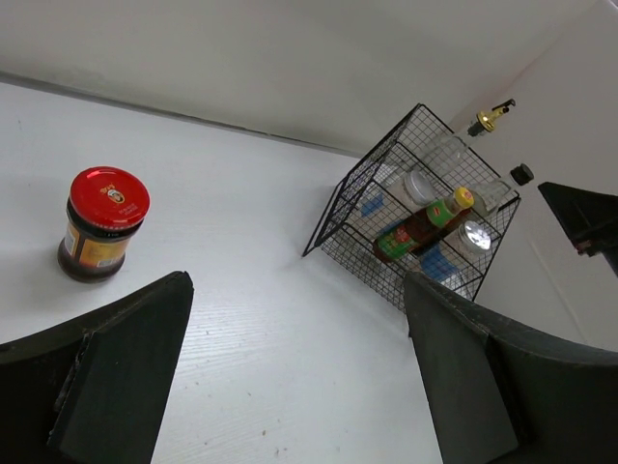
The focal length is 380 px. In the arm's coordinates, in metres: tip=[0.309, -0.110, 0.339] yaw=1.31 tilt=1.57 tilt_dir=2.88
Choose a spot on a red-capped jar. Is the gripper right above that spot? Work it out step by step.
Red-capped jar: at (108, 203)
Spot straight below the gripper: (124, 432)
Error right in the picture ≈ -0.085 m
Error up in the picture ≈ 0.153 m
Picture right, in the arm's axes = (cos(yaw), sin(yaw)) = (cos(1.31), sin(1.31)) = (0.258, 0.966)
Picture up, in the arm's axes = (-sin(yaw), cos(yaw)) = (-0.966, 0.258)
Move = error right * picture right + error up * picture up = -0.085 * (0.258, 0.966) + 0.153 * (-0.966, 0.258) = (-0.170, -0.043) m
New position = tip + move = (0.309, -0.110) + (-0.170, -0.043) = (0.139, -0.153) m
Distance to move = sqrt((-0.170)^2 + (-0.043)^2) = 0.175 m
Lined up (within 0.02 m)? 0.175 >= 0.02, so no
